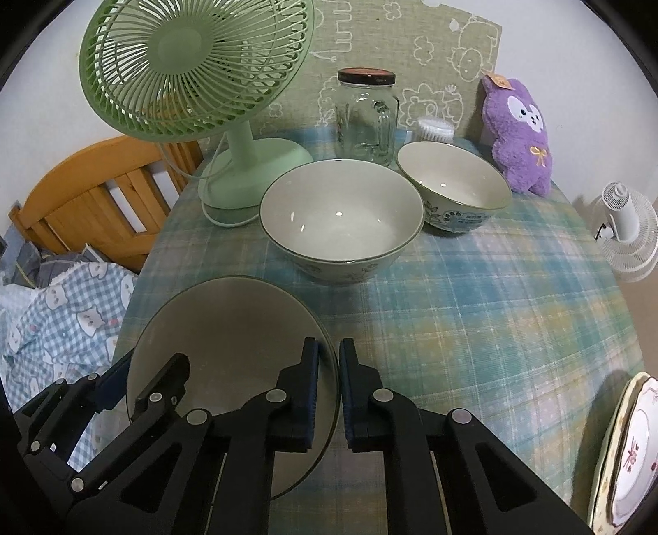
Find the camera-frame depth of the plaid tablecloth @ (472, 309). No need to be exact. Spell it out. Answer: Two hundred three millimetres
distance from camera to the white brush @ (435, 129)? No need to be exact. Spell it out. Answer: Two hundred sixty-nine millimetres
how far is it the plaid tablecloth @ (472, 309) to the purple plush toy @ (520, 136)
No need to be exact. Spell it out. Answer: Three hundred seven millimetres
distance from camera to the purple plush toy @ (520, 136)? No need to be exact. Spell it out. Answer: Two hundred fifty-eight millimetres
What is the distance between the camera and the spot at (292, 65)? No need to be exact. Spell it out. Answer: One hundred sixty-three millimetres
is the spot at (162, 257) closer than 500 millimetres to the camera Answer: Yes
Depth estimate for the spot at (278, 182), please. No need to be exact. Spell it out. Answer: Two hundred two millimetres
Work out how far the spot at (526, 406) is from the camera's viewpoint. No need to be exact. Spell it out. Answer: One hundred forty-seven millimetres
